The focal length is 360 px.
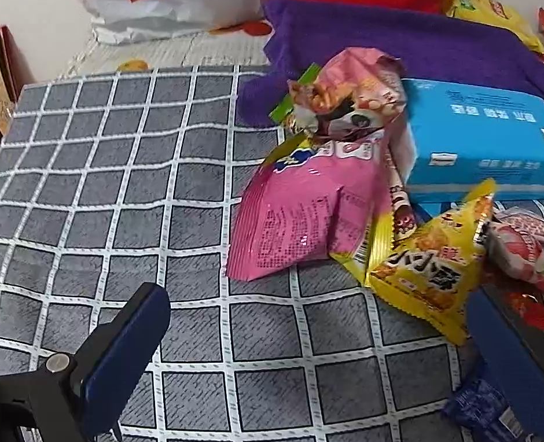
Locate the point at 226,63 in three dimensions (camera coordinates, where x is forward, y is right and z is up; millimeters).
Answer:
(361, -53, 169)

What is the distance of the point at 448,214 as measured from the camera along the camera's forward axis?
179 millimetres

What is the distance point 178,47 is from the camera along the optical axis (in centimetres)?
39.3

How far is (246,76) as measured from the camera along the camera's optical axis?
332mm

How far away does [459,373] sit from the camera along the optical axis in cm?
17.2

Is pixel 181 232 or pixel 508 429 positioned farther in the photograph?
pixel 181 232

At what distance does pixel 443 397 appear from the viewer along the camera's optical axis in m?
0.167

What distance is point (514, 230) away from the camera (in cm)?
18.5

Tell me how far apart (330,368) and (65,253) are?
193mm

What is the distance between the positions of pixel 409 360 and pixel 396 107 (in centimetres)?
15.1

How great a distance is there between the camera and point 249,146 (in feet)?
0.933

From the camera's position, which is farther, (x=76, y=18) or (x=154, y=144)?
(x=76, y=18)

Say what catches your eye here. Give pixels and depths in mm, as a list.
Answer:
- blue tissue pack (487,142): 204 mm
- grey checked bedspread (92,200): 254 mm
- purple cloth (440,43): 387 mm
- dark blue packet (484,413): 146 mm
- yellow packet (429,257): 175 mm
- large pink bag (301,211): 193 mm

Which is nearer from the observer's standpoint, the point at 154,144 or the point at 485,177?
the point at 485,177

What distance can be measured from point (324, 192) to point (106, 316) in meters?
0.152

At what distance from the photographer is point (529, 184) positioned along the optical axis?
22.2 centimetres

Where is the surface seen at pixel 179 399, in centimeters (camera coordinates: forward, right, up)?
(17.5, -5.3, -9.9)

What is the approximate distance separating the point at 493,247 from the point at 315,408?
13.3 centimetres
